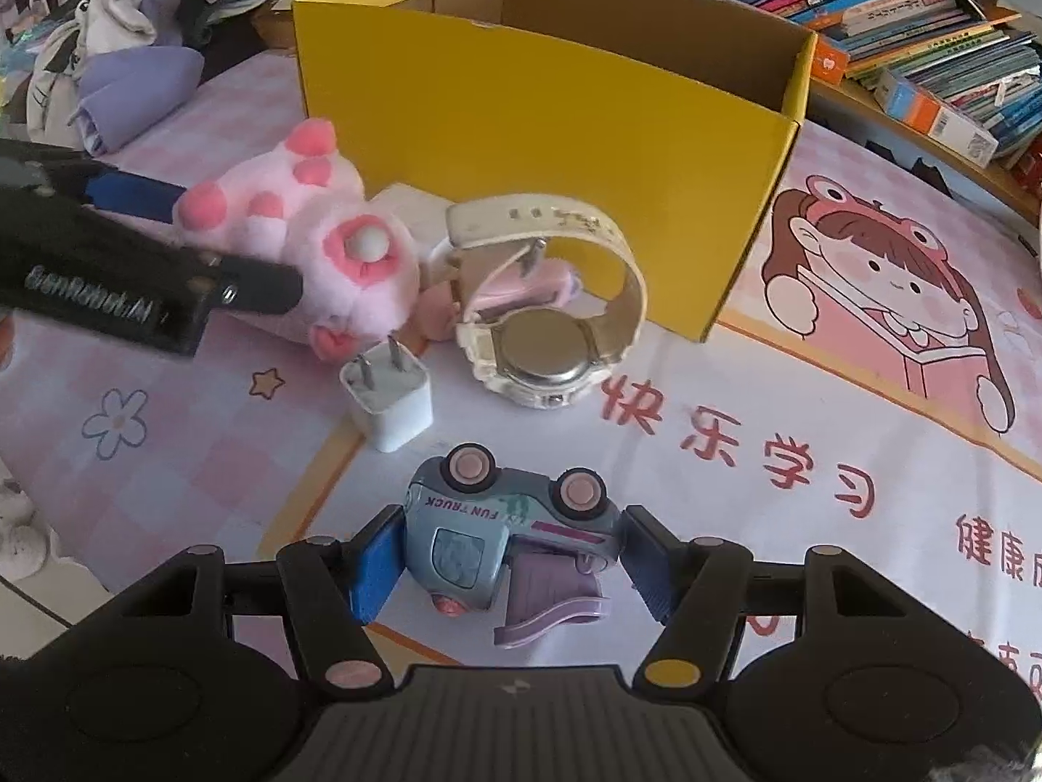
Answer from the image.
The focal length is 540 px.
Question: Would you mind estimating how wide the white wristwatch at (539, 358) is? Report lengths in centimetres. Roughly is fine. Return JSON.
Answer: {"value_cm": 7}

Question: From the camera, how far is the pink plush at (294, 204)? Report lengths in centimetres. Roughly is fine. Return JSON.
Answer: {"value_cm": 18}

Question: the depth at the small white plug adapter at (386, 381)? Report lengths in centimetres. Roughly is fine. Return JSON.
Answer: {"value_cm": 19}

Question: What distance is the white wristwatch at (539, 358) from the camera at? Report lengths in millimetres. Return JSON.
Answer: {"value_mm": 210}

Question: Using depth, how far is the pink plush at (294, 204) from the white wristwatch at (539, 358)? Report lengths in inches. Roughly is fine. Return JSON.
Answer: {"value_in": 4}

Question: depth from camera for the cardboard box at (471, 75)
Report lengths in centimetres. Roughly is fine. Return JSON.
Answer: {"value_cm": 19}

